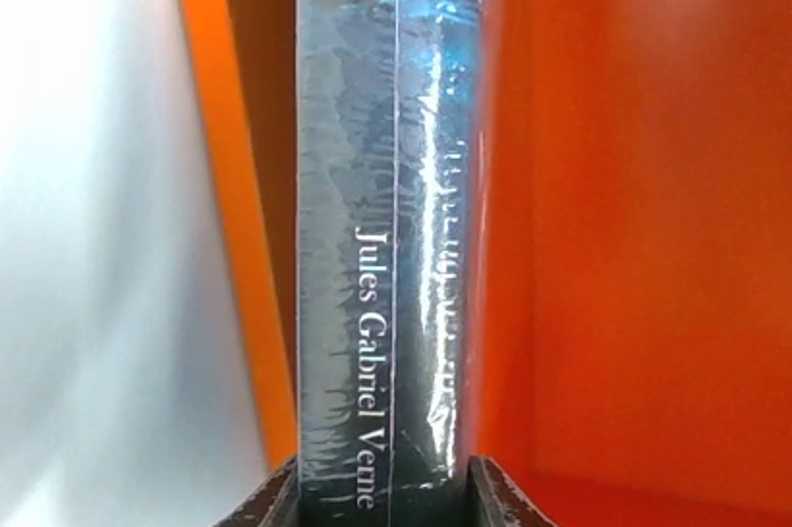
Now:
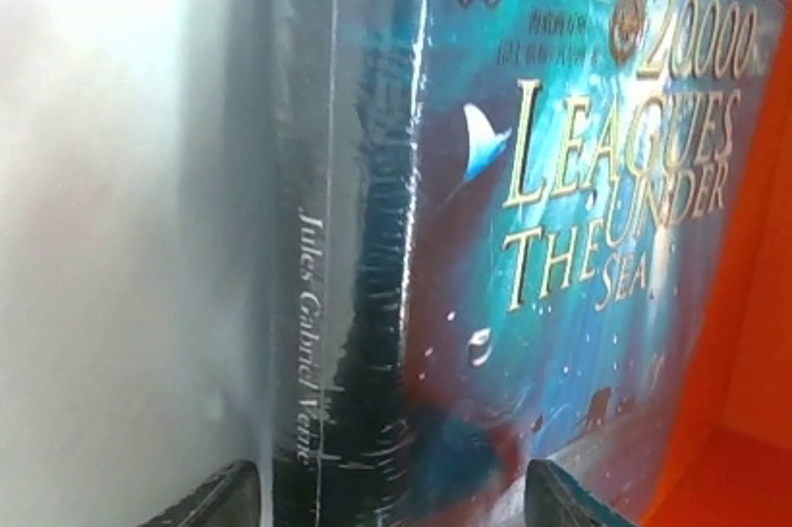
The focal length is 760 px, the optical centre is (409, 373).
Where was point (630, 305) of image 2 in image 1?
hidden
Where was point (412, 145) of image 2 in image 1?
moved
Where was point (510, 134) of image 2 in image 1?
moved
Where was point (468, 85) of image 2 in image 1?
moved
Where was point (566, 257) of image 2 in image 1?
hidden
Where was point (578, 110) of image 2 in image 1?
hidden
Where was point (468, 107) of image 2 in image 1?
moved
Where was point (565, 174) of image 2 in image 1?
hidden
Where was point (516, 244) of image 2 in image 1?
hidden
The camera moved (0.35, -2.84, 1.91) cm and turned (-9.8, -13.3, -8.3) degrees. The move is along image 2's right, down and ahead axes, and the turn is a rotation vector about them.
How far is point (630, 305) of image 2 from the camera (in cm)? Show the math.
Same point in image 1: hidden, so can't triangulate
Depth ~ 19.3 cm
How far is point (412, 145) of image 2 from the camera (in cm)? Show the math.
Same point in image 1: it moved, so can't triangulate
Depth ~ 10.5 cm
